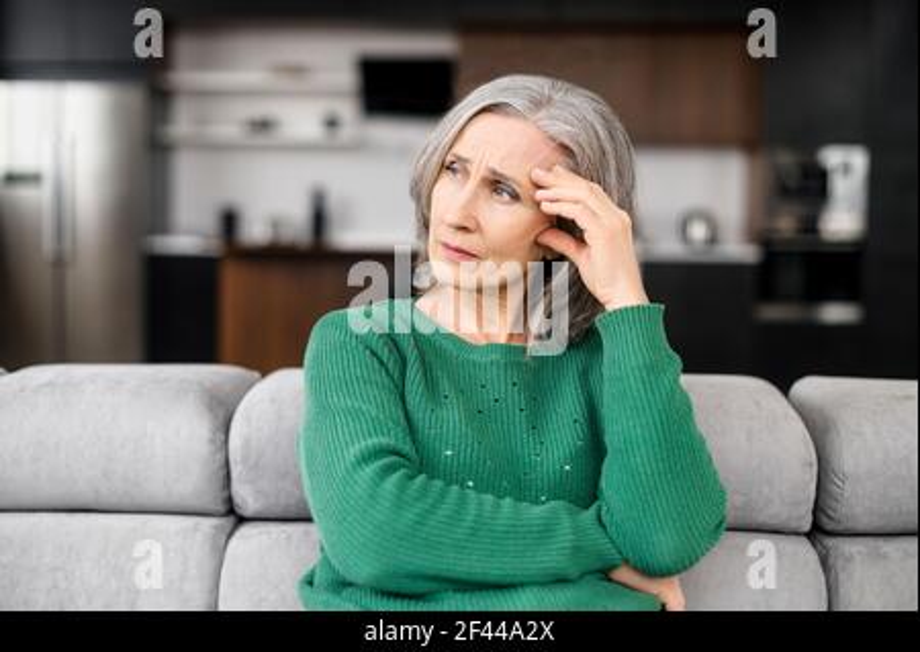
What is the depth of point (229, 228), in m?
5.031
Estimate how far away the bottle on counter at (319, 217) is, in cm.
507.0
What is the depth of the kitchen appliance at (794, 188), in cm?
474.6
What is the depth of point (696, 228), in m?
4.922
